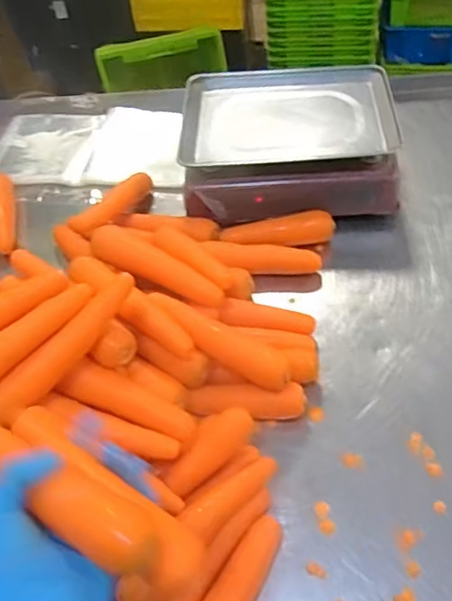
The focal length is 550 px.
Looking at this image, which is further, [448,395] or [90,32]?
[90,32]

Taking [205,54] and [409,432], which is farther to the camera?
[205,54]

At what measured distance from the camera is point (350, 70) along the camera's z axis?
90.1 cm

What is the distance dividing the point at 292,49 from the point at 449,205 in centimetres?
136.4

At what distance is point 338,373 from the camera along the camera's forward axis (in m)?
0.68

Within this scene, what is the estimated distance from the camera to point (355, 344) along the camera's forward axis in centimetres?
70.1

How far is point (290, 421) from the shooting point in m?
0.65

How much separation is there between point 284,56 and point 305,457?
1744 mm

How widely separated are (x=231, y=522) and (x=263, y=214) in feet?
1.48

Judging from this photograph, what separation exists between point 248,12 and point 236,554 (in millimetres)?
2388

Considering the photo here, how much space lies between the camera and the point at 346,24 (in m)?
1.86

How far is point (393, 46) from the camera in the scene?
195.7cm

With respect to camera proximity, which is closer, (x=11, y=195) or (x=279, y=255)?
(x=279, y=255)

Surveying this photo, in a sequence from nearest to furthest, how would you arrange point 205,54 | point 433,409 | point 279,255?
point 433,409, point 279,255, point 205,54

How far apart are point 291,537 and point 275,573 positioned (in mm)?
38

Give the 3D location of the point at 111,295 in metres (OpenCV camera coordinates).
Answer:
(-0.118, -0.006, 0.583)

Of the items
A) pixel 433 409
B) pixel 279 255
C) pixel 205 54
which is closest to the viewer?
pixel 433 409

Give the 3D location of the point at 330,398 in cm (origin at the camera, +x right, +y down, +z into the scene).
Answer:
(12.7, 11.9, 66.1)

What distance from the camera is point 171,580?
1.684 ft

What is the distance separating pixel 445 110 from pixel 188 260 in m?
0.61

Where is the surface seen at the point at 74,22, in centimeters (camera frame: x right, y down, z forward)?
(-52.4, -97.0, 193.4)

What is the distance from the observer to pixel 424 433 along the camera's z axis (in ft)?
2.03

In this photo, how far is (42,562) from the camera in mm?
342
